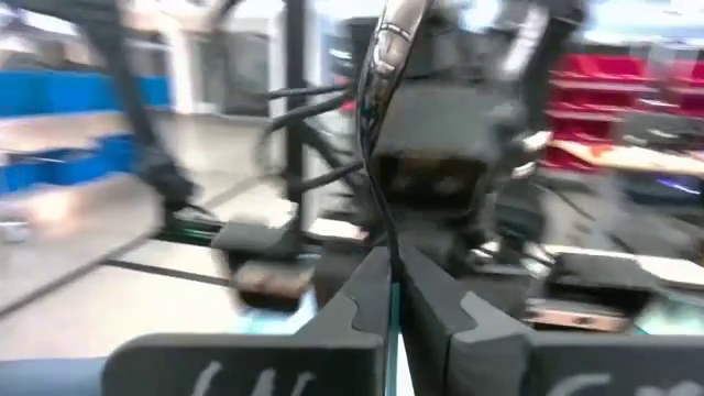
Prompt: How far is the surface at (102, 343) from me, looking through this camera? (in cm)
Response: 142.6

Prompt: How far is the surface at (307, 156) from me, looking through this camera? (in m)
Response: 0.538

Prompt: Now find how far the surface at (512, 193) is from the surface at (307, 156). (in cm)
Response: 30.4

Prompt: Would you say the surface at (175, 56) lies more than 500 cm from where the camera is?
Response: Nope

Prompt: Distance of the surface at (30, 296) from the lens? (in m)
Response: 1.683

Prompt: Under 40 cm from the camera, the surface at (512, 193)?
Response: Nope

